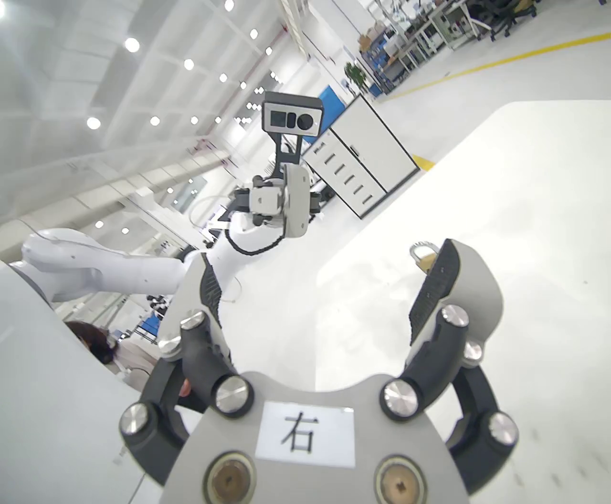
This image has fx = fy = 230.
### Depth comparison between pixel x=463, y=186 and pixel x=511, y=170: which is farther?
Pixel x=463, y=186.

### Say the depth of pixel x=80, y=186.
3.79 metres.

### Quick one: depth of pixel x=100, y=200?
3.90 metres.

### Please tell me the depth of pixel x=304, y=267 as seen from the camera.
2.73 metres.

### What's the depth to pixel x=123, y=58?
2.99 metres.

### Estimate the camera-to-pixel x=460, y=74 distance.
3.01 metres.

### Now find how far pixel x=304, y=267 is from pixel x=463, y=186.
2.39 metres.

